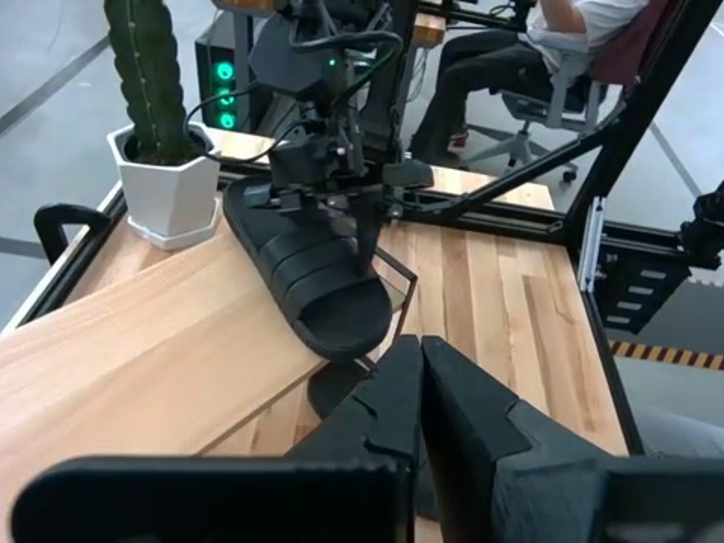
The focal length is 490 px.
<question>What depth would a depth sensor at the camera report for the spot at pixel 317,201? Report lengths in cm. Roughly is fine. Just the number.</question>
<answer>48</answer>
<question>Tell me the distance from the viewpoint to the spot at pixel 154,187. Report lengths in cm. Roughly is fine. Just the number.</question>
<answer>65</answer>
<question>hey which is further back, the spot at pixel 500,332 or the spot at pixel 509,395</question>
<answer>spot at pixel 500,332</answer>
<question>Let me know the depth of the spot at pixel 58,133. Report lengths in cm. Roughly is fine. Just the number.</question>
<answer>238</answer>
